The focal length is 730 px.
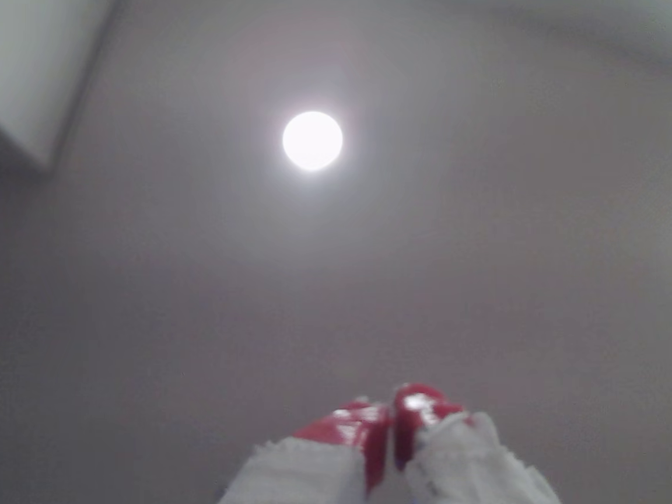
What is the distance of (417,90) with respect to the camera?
42.80 inches

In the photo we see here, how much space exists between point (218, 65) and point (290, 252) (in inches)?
12.47

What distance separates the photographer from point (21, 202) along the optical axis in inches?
40.61

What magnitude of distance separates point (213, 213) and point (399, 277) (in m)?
0.285

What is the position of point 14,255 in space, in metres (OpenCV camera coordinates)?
(-0.495, 0.004, 1.018)

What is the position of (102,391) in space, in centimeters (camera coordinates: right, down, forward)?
(-34.0, 20.3, 99.0)

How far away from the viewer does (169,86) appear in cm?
107.0

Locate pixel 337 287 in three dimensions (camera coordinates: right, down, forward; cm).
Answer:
(0.2, 5.0, 103.4)

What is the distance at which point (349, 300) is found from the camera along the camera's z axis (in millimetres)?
1032

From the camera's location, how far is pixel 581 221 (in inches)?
42.16

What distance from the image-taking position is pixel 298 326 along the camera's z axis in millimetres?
1022

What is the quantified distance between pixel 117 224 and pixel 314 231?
294 mm

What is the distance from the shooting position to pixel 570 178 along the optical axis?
108.0 centimetres

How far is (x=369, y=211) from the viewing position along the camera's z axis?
3.461ft

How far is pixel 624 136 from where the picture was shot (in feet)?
3.599

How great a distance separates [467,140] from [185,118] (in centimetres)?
43.1

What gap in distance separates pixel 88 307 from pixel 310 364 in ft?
1.104

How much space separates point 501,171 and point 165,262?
0.522 m
